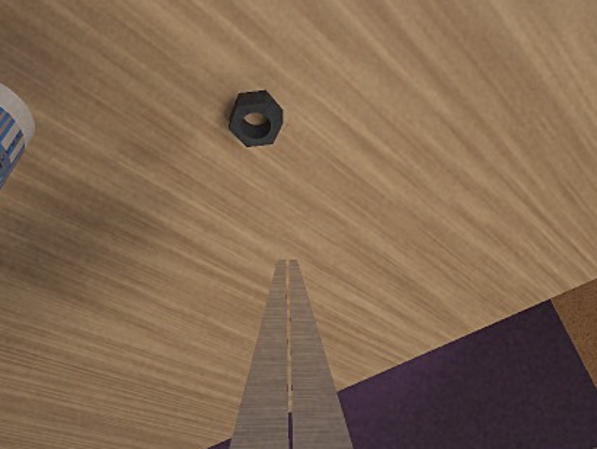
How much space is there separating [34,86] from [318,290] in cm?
24.5

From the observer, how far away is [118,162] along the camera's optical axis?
0.264 m

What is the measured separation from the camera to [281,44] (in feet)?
0.715

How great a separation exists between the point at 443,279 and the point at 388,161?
0.461 ft

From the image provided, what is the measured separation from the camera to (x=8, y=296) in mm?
357

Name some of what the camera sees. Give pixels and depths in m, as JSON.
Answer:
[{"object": "nut", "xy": [252, 130], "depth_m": 0.246}]

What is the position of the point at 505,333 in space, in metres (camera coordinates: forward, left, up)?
(2.133, -0.997, -0.521)

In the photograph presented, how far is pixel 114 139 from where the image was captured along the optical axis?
25.2 centimetres

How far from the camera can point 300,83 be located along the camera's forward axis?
23.3cm

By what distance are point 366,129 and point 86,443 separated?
61.5 centimetres

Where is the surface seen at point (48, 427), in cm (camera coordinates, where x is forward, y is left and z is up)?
(56.7, 32.6, -26.5)

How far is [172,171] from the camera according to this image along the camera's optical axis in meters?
0.271

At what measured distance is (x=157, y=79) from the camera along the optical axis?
0.747 ft

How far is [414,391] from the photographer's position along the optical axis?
259.0 centimetres
